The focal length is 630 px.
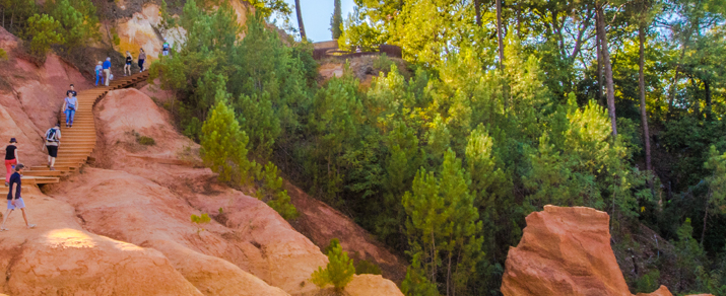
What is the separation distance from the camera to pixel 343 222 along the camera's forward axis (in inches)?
964

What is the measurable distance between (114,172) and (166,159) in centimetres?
238

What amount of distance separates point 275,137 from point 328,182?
346 centimetres

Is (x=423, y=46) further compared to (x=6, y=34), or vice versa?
(x=423, y=46)

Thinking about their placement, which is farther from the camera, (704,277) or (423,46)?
(423,46)

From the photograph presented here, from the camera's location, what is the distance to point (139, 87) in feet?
86.5

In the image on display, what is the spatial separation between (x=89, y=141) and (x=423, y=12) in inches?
954

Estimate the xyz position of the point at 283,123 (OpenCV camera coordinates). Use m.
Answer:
(-3.49, -1.07, 26.48)

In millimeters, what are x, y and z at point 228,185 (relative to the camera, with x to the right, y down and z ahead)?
(-4404, 1195, 19905)

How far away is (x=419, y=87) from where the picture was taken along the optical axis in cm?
3174

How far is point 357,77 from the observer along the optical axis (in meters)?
39.2

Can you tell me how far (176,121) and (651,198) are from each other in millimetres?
21068

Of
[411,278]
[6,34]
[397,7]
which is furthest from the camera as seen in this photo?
[397,7]

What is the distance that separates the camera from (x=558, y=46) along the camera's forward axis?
41411 millimetres

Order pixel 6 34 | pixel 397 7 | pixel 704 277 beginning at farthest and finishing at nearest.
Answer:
1. pixel 397 7
2. pixel 704 277
3. pixel 6 34

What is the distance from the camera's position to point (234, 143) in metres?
19.7

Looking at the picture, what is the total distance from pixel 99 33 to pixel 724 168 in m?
30.4

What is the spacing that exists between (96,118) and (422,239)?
42.3ft

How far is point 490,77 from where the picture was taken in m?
31.3

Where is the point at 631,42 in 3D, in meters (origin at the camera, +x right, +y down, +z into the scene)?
(16.10, -6.77, 43.15)

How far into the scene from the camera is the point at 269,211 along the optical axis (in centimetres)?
1813

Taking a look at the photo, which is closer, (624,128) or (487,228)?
(487,228)

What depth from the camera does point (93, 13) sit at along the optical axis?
3034 cm
